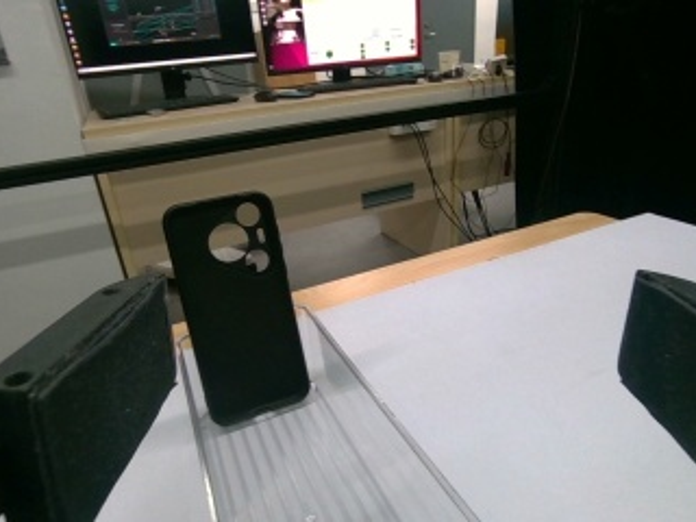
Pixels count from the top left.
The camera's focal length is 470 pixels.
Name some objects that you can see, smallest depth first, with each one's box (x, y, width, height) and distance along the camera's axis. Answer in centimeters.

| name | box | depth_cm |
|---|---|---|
| clear plastic tray | [183, 309, 295, 213] | 32.3 |
| black phone case | [163, 194, 148, 232] | 34.8 |
| wooden desk | [294, 213, 322, 98] | 59.5 |
| black keyboard | [96, 94, 143, 26] | 142.8 |
| wooden desk | [83, 76, 432, 76] | 145.4 |
| computer monitor | [57, 0, 200, 98] | 151.0 |
| computer monitor | [257, 0, 165, 83] | 172.9 |
| black keyboard | [298, 76, 120, 18] | 175.0 |

